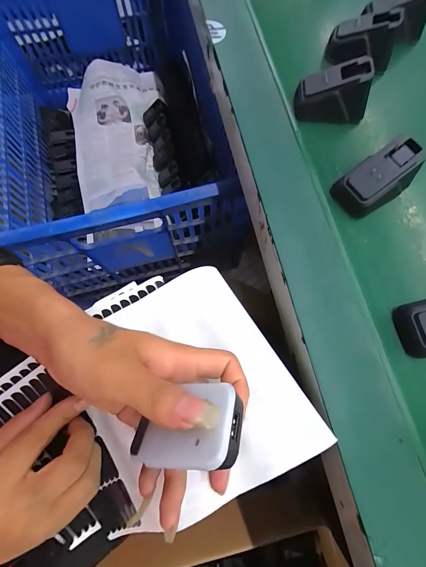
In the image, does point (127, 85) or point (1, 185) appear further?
point (127, 85)

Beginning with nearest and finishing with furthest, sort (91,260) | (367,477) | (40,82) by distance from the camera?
(367,477) → (91,260) → (40,82)

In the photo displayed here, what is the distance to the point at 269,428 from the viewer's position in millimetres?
185

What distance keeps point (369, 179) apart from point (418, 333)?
0.130 meters

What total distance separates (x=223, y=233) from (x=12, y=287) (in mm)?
426

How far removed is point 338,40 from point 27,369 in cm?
45.7

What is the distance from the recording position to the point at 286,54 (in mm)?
1068

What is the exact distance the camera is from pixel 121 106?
2.107 ft

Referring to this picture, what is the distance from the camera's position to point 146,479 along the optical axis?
16.9cm

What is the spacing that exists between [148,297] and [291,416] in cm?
15.2

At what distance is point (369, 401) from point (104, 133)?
73.7 cm

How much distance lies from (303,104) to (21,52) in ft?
2.845

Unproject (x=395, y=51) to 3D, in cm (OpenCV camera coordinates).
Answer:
(21.5, -27.4, 30.1)

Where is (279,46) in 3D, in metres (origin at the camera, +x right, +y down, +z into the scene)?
(0.262, -0.934, 1.013)

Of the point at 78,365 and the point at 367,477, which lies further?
the point at 367,477

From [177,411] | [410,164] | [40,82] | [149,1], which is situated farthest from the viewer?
[40,82]

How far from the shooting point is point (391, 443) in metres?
0.187

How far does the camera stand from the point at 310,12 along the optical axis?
82.0 centimetres

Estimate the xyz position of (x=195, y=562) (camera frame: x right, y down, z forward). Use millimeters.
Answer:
(-28, 449, 431)

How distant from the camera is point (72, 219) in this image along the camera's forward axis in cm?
33.6

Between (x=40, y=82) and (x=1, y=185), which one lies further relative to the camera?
(x=40, y=82)

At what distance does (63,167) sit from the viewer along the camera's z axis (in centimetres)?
66.2

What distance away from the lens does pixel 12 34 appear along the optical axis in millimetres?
652
